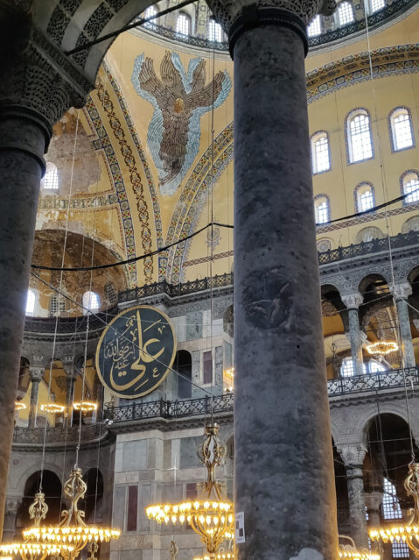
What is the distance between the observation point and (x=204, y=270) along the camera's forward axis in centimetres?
1756

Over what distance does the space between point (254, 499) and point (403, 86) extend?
15516mm

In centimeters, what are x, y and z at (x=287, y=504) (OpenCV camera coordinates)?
(32, 91, 266)

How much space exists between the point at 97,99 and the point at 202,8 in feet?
12.5

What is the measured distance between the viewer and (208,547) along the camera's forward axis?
281 inches

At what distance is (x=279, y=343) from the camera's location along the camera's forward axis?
2.98 m

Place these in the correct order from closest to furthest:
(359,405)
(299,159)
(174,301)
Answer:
(299,159), (359,405), (174,301)

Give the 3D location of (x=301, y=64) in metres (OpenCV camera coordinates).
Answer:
(0.53, -1.23, 3.82)

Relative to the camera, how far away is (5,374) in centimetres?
427

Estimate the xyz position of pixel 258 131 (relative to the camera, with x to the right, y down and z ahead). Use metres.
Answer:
(0.26, -0.78, 3.48)

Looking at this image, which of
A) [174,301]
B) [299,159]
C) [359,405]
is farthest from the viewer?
[174,301]

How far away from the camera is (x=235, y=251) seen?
3334 millimetres

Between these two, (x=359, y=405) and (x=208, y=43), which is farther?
(x=208, y=43)

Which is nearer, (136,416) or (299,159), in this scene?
(299,159)

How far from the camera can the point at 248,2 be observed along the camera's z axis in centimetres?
395

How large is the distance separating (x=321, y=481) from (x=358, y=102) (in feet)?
51.0

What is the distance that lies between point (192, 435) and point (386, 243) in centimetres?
641

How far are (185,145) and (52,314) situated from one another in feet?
20.7

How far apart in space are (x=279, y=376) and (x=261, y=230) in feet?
2.42

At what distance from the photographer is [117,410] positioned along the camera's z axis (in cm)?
1660

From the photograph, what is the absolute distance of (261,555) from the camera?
2.62m

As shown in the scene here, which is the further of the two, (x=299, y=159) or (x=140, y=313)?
(x=140, y=313)

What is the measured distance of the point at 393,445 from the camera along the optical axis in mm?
18644
